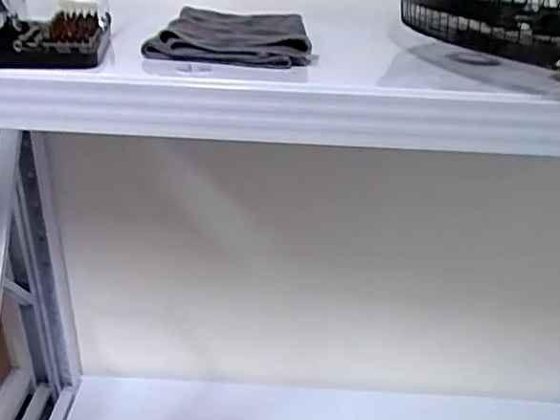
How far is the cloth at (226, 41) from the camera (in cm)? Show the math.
Edge pixels: (142, 44), (312, 55)
Real size ≈ 18.0 cm
Apparent size = √((312 - 142)² + (55 - 44)²) = 170 px
Focal length ≈ 540 px
Distance from the camera = focal length · real size / apparent size = 540 · 18.0 / 170 = 57.2 cm
